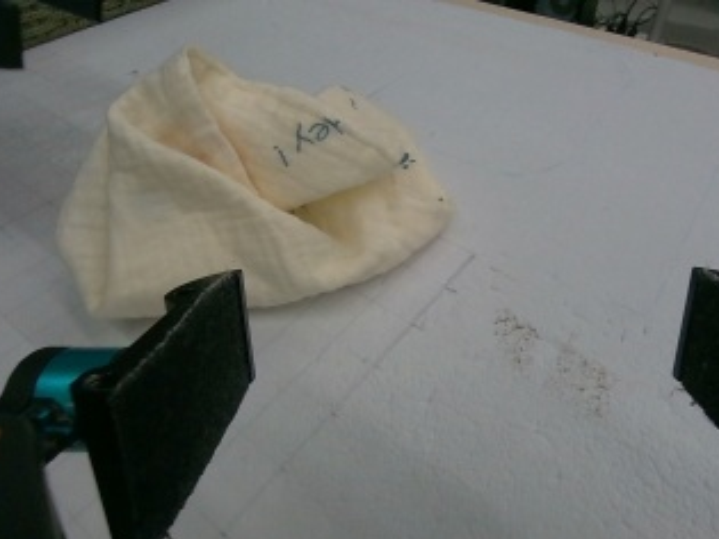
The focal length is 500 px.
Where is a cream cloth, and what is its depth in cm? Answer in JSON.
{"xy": [263, 179], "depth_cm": 19.5}
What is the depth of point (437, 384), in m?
0.178
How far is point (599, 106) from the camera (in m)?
0.313
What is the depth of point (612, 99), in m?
0.319
